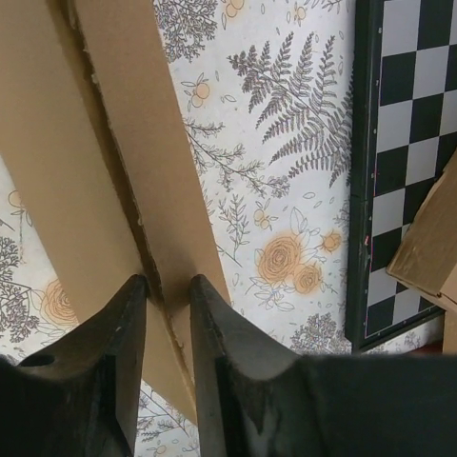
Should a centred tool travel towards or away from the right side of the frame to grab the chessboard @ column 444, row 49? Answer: towards
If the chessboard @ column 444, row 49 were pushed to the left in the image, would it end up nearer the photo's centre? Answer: yes
